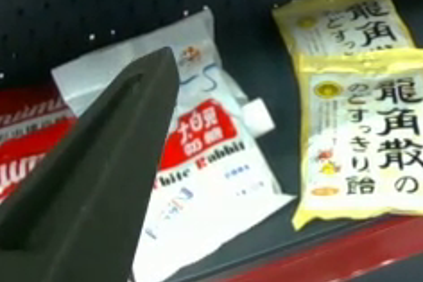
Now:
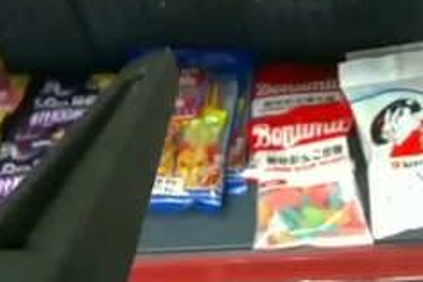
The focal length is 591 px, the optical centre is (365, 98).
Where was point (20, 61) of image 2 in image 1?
out of view
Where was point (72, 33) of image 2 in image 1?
out of view
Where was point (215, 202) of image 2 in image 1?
out of view
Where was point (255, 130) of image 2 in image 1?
out of view
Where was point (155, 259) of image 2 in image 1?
out of view
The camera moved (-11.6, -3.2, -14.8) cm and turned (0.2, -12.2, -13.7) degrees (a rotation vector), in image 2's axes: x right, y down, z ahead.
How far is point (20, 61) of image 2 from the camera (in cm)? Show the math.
Same point in image 1: out of view, so can't triangulate
Depth by eye ≈ 79.1 cm
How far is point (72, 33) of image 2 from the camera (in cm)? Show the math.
Same point in image 1: out of view, so can't triangulate
Depth by eye ≈ 76.7 cm
